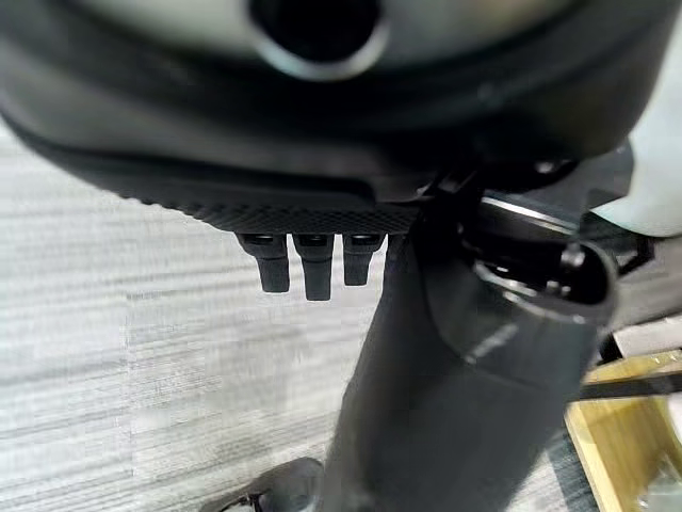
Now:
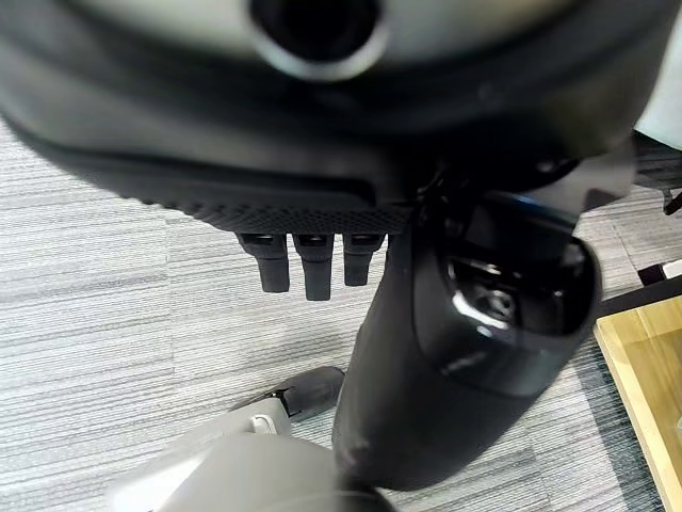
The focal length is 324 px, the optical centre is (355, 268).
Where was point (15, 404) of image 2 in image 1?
out of view
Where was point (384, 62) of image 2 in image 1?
on the gripper
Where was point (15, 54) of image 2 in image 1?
on the gripper
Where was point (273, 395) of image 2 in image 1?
[246, 500]
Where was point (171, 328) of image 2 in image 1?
[130, 422]
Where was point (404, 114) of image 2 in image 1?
on the gripper
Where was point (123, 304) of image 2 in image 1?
[74, 396]
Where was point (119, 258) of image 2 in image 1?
[73, 342]
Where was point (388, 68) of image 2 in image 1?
on the gripper
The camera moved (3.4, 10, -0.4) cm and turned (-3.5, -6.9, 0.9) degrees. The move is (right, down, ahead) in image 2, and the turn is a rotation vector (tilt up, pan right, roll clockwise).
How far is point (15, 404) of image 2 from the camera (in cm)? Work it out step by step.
Match in image 1: out of view, so can't triangulate
Estimated depth ≈ 47.8 cm
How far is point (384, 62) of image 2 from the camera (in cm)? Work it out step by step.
Match in image 1: it moves with the camera, so can't triangulate
Estimated depth ≈ 4.5 cm
